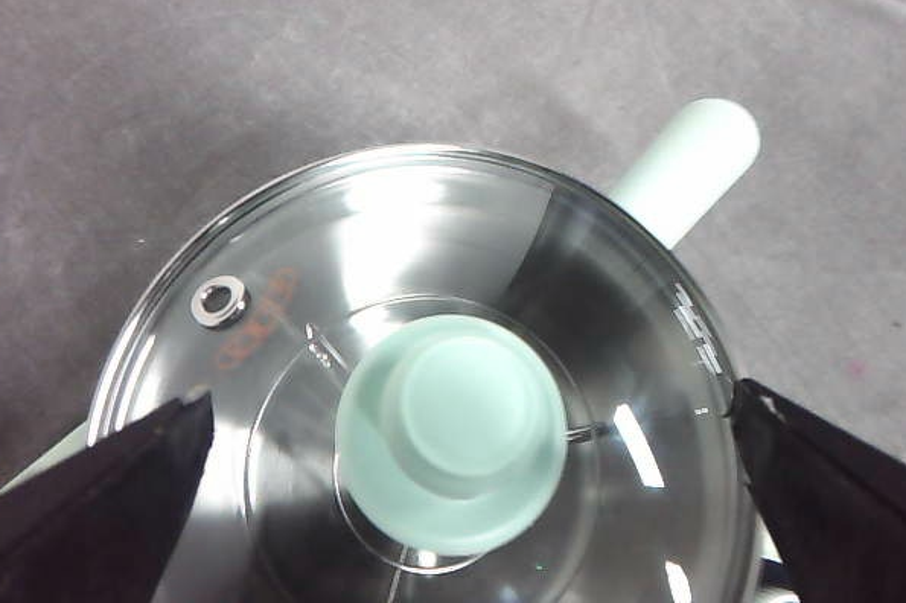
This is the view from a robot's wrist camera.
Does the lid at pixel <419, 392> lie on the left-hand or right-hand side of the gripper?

left

